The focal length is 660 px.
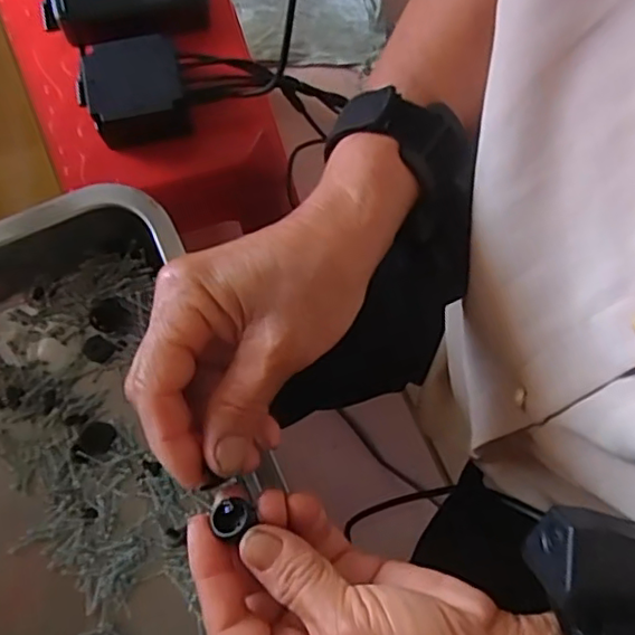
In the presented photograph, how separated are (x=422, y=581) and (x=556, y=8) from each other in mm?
218

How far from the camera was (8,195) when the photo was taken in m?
0.40

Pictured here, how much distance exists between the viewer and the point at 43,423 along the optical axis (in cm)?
35.7

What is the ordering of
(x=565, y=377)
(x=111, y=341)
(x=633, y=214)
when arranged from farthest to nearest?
(x=111, y=341)
(x=565, y=377)
(x=633, y=214)

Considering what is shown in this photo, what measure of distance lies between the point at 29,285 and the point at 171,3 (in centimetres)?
33.2

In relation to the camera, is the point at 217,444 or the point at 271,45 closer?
the point at 217,444

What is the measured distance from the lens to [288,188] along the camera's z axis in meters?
0.69

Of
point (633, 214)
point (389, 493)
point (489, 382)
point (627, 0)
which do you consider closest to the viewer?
point (627, 0)

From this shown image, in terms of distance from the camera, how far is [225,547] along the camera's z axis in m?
0.26

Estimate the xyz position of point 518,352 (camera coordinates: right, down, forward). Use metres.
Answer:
(0.092, 0.016, 0.301)

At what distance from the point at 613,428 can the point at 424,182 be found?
0.420ft

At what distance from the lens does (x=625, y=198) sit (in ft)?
0.77

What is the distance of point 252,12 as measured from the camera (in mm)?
980

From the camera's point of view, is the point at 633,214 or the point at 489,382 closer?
the point at 633,214

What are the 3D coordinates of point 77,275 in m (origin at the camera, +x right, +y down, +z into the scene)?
(-0.137, -0.024, 0.375)

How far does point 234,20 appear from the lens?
668mm

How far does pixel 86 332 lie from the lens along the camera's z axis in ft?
1.22

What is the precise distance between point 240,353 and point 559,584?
14.2 cm

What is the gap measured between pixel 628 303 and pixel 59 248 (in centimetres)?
28.3

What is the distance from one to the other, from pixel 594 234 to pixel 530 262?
0.03 m

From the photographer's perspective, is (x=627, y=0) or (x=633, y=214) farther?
(x=633, y=214)

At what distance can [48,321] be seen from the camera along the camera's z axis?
37.4cm

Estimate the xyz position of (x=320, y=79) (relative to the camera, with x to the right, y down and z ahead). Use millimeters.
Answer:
(4, -353, 974)
